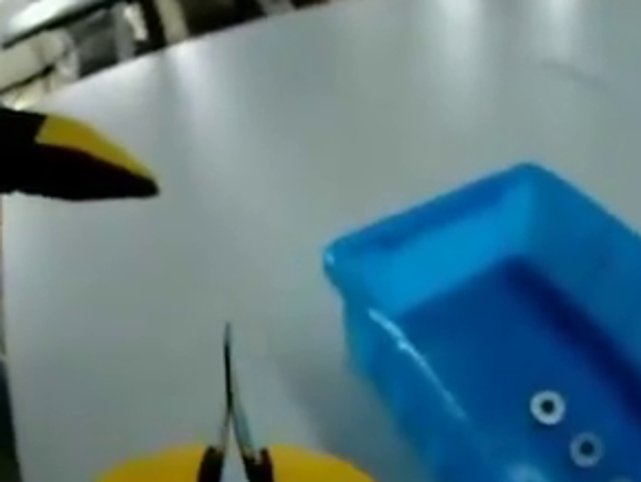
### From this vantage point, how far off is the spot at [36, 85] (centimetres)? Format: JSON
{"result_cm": 323.5}

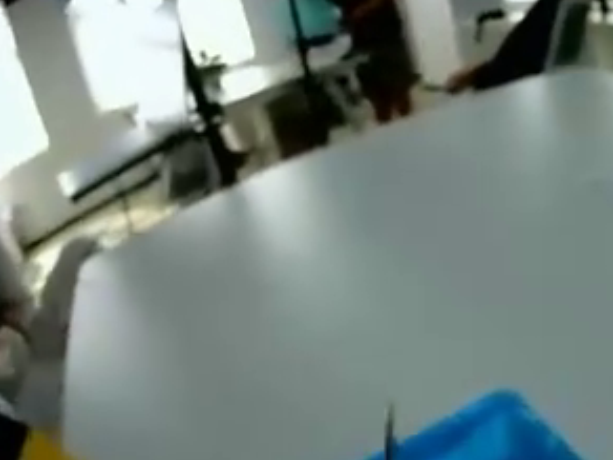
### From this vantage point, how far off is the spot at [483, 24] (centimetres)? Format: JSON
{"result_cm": 306.9}

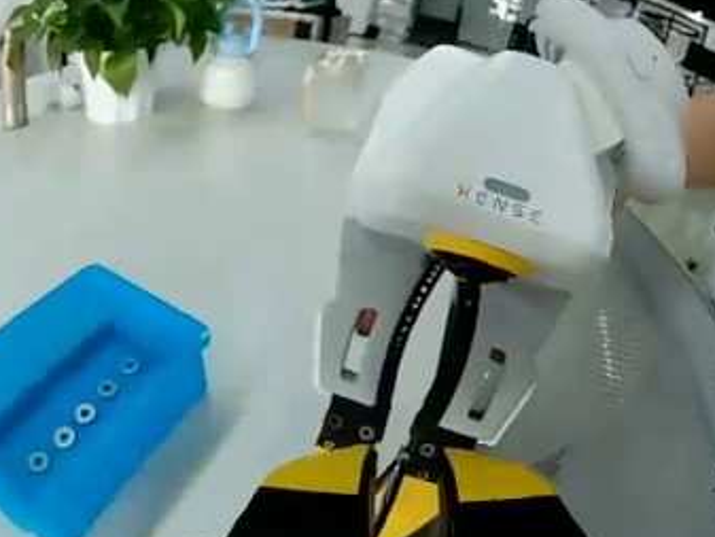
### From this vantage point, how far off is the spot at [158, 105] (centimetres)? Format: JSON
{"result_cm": 75.0}

